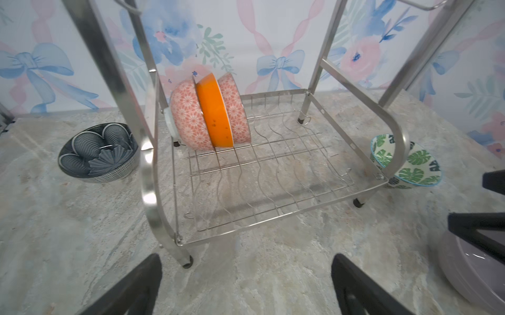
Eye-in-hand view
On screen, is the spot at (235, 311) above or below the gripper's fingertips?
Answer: below
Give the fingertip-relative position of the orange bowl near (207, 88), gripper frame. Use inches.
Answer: 2.2 left, 2.4 up and 8.3 forward
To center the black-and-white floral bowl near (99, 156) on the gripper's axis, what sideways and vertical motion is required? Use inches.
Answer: 10.7 left and 2.0 down
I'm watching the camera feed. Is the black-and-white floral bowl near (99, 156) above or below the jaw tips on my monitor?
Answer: above
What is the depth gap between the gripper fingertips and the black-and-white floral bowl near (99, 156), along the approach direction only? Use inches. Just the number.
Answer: 9.4
